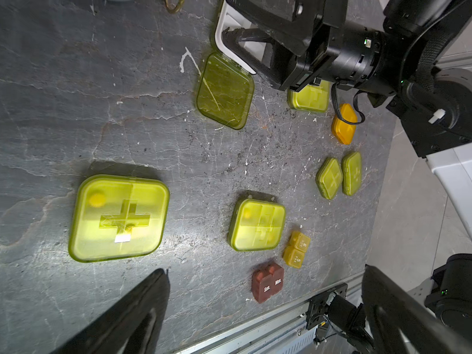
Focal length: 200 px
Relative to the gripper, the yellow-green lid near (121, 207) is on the left.
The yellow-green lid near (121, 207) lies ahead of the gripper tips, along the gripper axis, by 7.9 cm.
